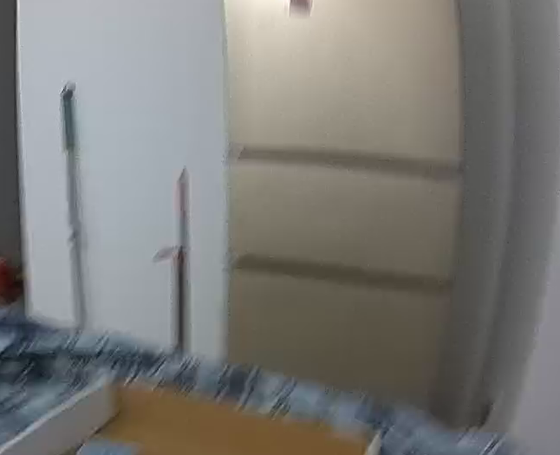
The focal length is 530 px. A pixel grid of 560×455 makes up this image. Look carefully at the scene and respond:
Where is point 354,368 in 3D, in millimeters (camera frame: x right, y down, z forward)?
(181, 314, 1201)

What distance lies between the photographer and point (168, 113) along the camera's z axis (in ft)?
5.670

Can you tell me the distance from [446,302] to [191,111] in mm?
1012

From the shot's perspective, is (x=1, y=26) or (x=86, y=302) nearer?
(x=86, y=302)

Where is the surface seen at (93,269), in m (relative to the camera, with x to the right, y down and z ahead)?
(-0.679, 0.144, 1.860)

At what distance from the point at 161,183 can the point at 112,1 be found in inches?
26.90

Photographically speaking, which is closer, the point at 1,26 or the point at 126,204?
the point at 126,204

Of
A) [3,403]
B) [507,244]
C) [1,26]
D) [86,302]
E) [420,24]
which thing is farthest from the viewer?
[1,26]

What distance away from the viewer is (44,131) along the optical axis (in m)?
1.817

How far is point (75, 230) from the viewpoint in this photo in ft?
6.056

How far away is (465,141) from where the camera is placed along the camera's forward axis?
5.254 feet

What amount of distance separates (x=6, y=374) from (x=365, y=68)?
934 mm

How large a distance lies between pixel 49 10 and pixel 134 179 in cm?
73.5

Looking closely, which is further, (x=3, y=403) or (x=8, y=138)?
(x=8, y=138)

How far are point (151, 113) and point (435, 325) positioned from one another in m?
1.130

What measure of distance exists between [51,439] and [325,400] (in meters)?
0.245

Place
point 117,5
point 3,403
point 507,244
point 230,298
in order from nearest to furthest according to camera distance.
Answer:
point 3,403
point 230,298
point 507,244
point 117,5

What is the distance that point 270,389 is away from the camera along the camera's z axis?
486 mm

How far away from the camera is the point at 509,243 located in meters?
1.540

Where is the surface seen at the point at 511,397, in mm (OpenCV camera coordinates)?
(646, 395, 1287)

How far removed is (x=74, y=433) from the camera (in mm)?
383

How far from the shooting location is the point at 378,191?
1141 millimetres

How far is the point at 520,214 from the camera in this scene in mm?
1449
